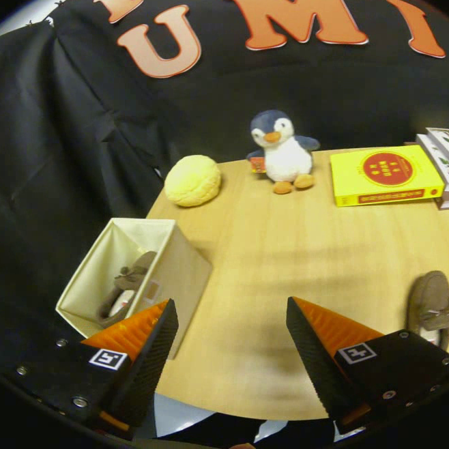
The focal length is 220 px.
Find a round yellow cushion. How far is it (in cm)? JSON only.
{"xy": [193, 180], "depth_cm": 57.0}
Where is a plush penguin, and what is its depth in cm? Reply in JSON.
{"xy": [282, 152], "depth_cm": 50.6}
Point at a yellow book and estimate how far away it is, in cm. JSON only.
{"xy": [383, 175], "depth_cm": 41.8}
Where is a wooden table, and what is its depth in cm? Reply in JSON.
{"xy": [291, 257], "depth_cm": 42.3}
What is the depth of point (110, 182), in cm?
88.7
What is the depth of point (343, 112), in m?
0.564
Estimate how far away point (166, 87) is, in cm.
67.5
